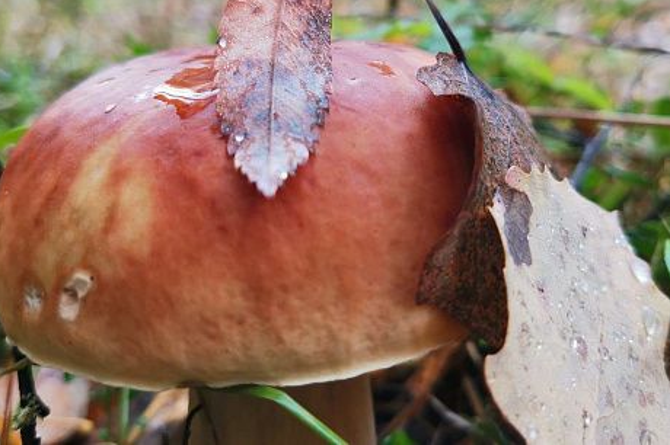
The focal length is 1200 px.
the brown dried leaf at pixel 475,229 / the mushroom cap at pixel 222,247 distance: 0.041 m
point 140,211 distance from point 96,269: 0.011 m
spatial distance point 143,332 to point 190,198: 0.022 m
depth reading for the brown dried leaf at pixel 475,229: 0.195 m
lens-to-point 190,198 distance: 0.191 m
